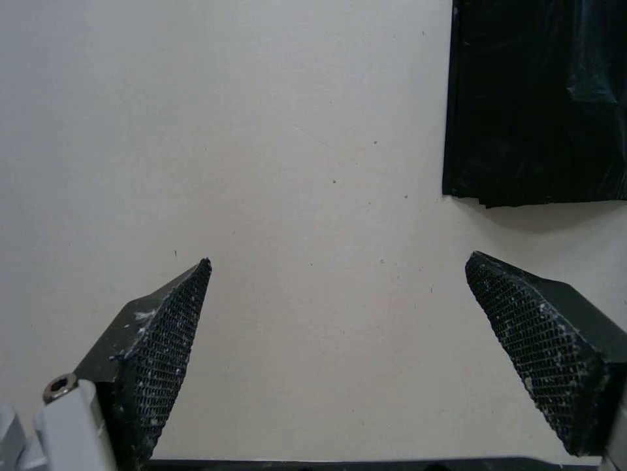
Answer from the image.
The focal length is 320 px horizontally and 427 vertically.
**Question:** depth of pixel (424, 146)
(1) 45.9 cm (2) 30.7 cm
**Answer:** (1)

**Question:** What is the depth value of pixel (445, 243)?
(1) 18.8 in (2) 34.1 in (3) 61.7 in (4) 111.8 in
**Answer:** (1)

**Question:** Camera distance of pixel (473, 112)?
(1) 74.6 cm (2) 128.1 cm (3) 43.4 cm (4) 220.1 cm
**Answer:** (3)

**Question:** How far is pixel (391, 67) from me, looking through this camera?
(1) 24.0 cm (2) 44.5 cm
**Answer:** (2)

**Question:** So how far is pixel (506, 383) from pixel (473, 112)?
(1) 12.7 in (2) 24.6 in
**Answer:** (1)

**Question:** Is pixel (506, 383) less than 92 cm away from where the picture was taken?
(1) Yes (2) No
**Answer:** (1)

